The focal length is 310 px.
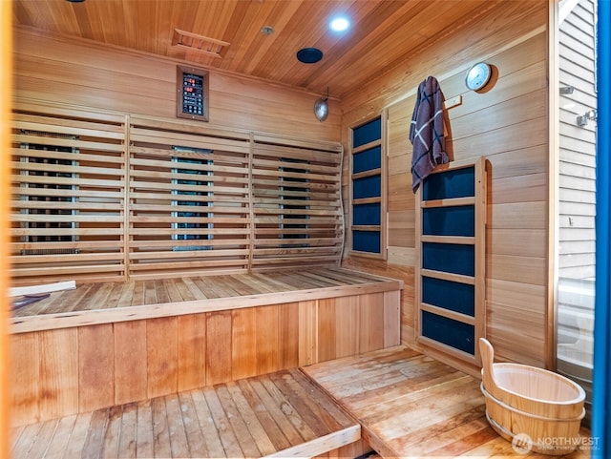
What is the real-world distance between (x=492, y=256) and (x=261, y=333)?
1.33m

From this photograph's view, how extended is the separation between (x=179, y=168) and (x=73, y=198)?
702 millimetres

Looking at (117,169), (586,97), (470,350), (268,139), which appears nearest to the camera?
(586,97)

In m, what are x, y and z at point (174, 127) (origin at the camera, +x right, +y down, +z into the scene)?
(-0.97, -0.76, 2.33)

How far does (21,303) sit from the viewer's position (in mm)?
1562

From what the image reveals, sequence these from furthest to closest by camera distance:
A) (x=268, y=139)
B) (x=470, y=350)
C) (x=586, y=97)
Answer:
(x=268, y=139)
(x=470, y=350)
(x=586, y=97)

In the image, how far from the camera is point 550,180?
1428 millimetres

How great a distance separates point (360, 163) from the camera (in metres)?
2.78

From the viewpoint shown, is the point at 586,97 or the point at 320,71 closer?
the point at 586,97

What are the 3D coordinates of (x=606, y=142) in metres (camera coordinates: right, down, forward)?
(0.69, -0.20, 0.72)

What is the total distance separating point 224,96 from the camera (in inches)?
99.6

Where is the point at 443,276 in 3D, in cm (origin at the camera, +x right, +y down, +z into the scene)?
(85, 29, 193)

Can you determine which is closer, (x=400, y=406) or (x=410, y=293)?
(x=400, y=406)

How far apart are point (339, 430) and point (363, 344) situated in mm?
823

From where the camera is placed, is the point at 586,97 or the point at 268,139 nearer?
the point at 586,97

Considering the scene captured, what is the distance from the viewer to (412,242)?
2182 mm

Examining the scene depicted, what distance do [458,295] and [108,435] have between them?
1.86 m

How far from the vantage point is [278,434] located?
1.33 meters

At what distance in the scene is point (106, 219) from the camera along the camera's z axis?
2.12 m

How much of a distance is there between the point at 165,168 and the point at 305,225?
1248 millimetres

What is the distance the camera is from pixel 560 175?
57.1 inches

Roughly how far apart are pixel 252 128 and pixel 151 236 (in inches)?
46.4

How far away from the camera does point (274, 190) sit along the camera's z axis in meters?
2.71
